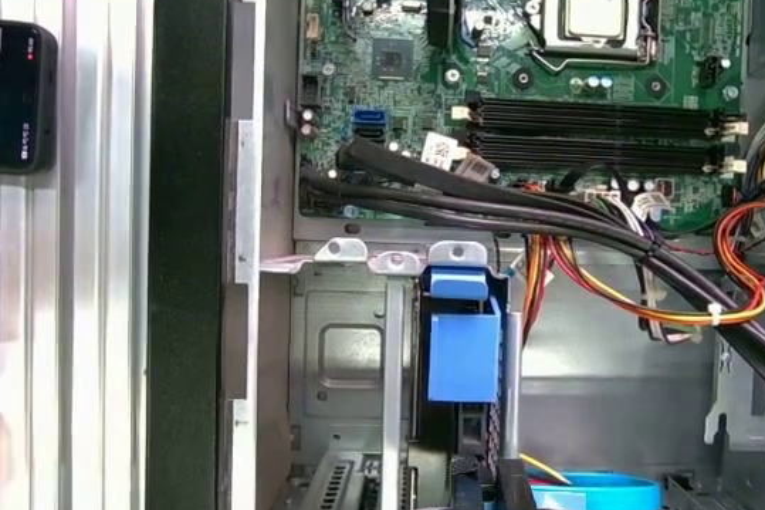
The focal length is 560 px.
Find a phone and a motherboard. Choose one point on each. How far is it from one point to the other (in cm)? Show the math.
Phone: at (26, 46), depth ≈ 29.2 cm
Motherboard: at (531, 46), depth ≈ 30.4 cm
Difference across the image ≈ 26.7 cm
Depth difference = 30.4 − 29.2 = 1.2 cm
Total distance = √(difference across the image² + depth difference²) = √(26.7² + 1.2²) = 26.7 cm
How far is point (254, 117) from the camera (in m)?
0.152
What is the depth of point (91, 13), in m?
0.306
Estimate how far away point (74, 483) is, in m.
0.315
